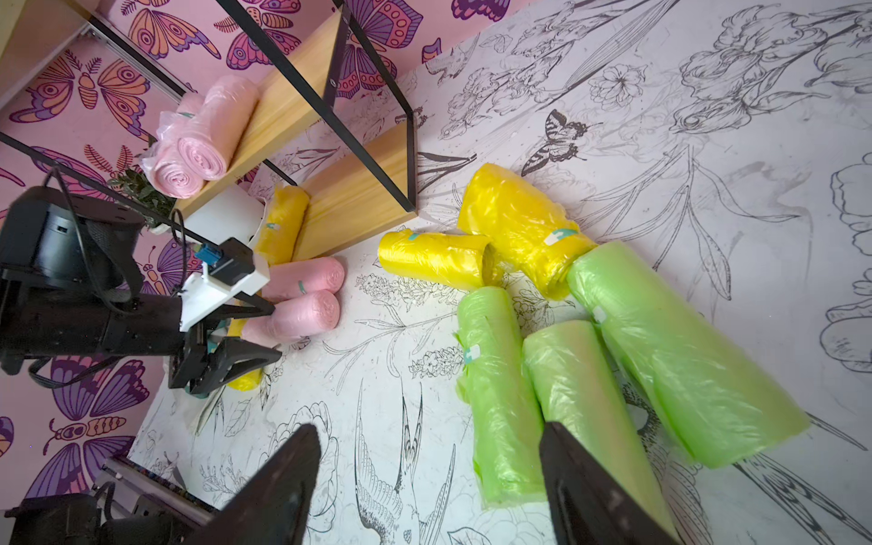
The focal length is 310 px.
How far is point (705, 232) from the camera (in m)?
0.236
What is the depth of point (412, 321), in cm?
34.6
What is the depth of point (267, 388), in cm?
42.9
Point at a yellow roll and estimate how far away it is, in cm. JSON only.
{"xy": [507, 210], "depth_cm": 27.4}
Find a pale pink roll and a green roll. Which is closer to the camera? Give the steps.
Pale pink roll: pixel (210, 137), depth ≈ 32.5 cm
Green roll: pixel (728, 413), depth ≈ 16.0 cm
Depths: 16.0 < 32.5
Answer: green roll
